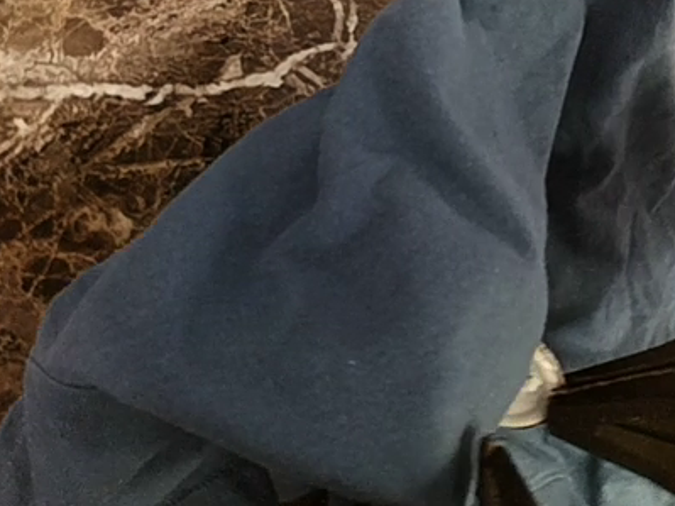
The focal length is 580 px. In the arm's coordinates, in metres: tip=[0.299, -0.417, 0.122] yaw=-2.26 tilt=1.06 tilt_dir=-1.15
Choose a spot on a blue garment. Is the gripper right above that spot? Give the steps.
Blue garment: at (323, 322)
Spot straight below the gripper: (230, 455)
Gap right in the picture ≈ -0.013 m (measured in the arm's xy plane; from this camera angle, the point appears right of the landing spot)
Gap up in the picture ≈ 0.030 m
Picture right, in the arm's axes = (cos(yaw), sin(yaw)) = (cos(-2.26), sin(-2.26)) = (-0.636, -0.772)
Picture up, in the arm's axes = (-sin(yaw), cos(yaw)) = (0.772, -0.636)
Move = gap right × picture right + gap up × picture up = -0.013 × (-0.636, -0.772) + 0.030 × (0.772, -0.636) = (0.031, -0.009) m
Target = tip + move = (0.299, -0.417) + (0.031, -0.009) = (0.330, -0.426) m
Length of the move = √(0.031² + (-0.009)²) = 0.032 m
Lined up (within 0.02 m)? 0.032 ≥ 0.02, so no
